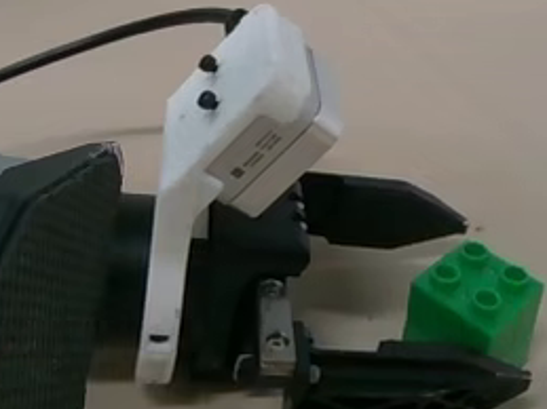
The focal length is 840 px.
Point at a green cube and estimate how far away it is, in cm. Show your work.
Location: (472, 302)
Opposite edges: (410, 285), (536, 313)
Size in the image = √((536 − 410)² + (313 − 285)²) = 129 px
Actual size ≈ 4.0 cm
Distance = focal length × actual size / size in the image = 840 × 4.0 / 129 = 26.0 cm
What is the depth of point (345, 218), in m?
0.296
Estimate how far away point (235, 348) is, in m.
0.245
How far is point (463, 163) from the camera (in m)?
0.375
